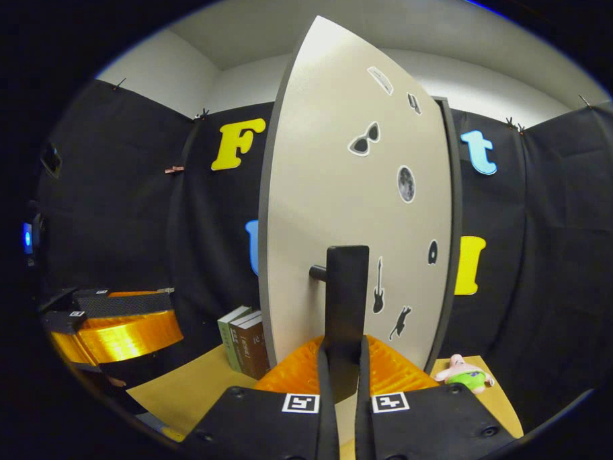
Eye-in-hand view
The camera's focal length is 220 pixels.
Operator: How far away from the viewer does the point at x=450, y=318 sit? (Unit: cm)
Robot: about 32.6 centimeters
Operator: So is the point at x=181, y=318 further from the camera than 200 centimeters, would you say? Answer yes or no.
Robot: no
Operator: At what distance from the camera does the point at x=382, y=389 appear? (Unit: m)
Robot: about 0.056 meters
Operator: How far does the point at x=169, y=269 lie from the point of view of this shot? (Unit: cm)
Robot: about 69.2 centimeters
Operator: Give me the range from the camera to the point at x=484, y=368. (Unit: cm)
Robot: about 20.1 centimeters
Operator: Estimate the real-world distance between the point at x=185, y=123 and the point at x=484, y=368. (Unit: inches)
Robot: about 50.0 inches
